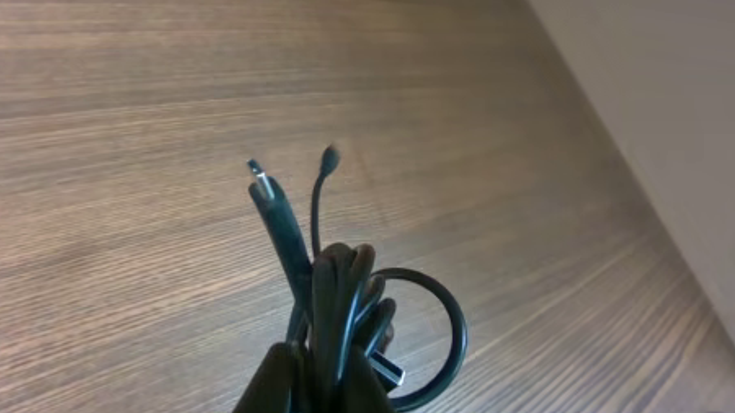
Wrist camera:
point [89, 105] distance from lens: 0.348 m
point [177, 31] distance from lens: 0.417 m
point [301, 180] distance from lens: 0.433 m
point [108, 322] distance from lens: 0.305 m
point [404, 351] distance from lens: 0.426 m
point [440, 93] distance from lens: 0.593 m
